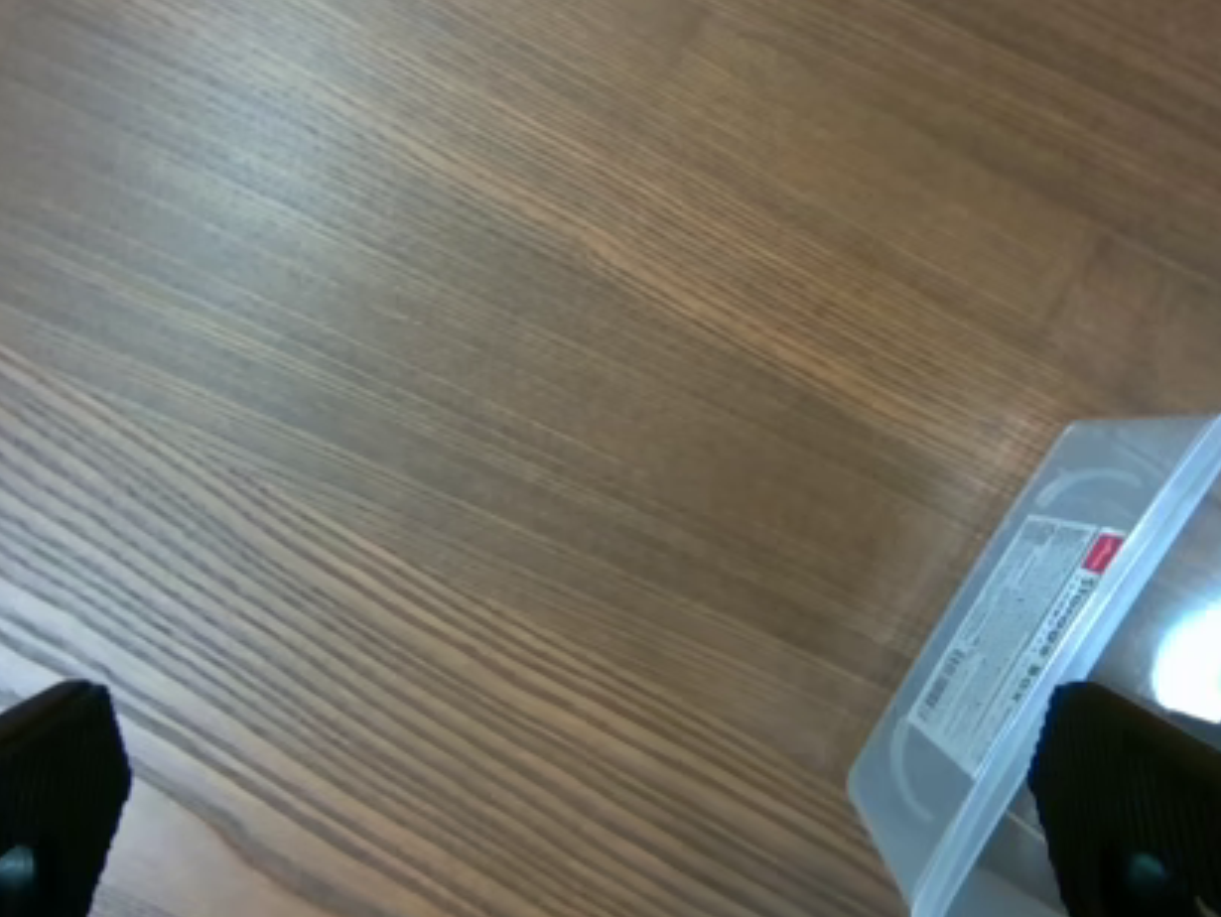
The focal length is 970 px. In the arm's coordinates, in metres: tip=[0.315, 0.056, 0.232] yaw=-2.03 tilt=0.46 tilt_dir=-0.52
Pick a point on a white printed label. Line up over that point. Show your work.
White printed label: pixel (1058, 552)
Where the gripper would land: (560, 485)
Offset right in the image ≈ 0.152 m
Offset up in the image ≈ -0.013 m
Image right, in the arm's axes = (cos(yaw), sin(yaw)) = (cos(-2.03), sin(-2.03)) = (-0.443, -0.896)
Image up, in the arm's axes = (-sin(yaw), cos(yaw)) = (0.896, -0.443)
Move = offset right × image right + offset up × image up = 0.152 × (-0.443, -0.896) + (-0.013) × (0.896, -0.443) = (-0.079, -0.130) m
Goal = tip + move = (0.315, 0.056) + (-0.079, -0.130) = (0.236, -0.074) m
Distance to move = √((-0.079)² + (-0.130)²) = 0.152 m
Already lined up (within 0.02 m)? 0.152 ≥ 0.02, so no
